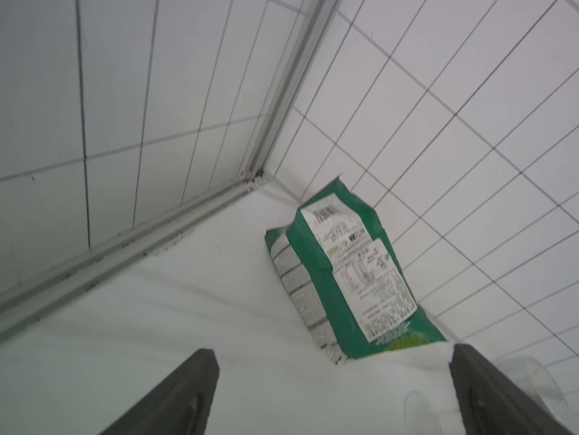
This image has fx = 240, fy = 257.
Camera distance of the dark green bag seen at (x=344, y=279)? The dark green bag seen at (x=344, y=279) sits about 30.0cm away.
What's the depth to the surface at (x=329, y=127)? Roughly 45.9cm.
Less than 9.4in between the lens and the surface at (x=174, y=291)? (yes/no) No
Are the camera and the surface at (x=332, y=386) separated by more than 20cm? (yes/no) Yes
